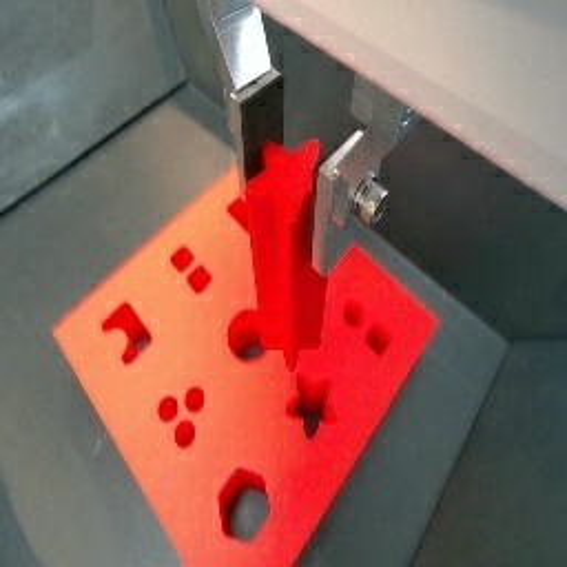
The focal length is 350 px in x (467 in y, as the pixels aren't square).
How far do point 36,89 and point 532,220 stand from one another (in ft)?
1.77

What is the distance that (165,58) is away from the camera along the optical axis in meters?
0.50

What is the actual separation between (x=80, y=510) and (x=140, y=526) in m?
0.05

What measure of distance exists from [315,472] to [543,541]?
14.0 cm

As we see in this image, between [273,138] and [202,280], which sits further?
[202,280]

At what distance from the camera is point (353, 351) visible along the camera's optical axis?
10.91 inches

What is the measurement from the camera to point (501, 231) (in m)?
0.29

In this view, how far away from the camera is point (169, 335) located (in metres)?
0.28

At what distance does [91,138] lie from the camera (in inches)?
17.76

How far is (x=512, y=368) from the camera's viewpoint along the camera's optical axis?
30.7cm

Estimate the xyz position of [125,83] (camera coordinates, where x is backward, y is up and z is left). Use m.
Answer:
(-0.471, 0.207, 0.209)

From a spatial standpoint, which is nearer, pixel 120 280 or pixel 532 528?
pixel 532 528

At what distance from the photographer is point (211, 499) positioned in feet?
0.76

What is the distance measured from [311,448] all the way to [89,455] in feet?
0.62

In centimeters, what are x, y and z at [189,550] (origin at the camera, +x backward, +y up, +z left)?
(-21.8, -12.8, 5.6)

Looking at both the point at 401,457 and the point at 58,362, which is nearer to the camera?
the point at 401,457

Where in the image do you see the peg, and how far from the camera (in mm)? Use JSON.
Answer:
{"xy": [284, 255], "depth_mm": 139}

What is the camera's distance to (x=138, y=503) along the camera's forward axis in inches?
10.85
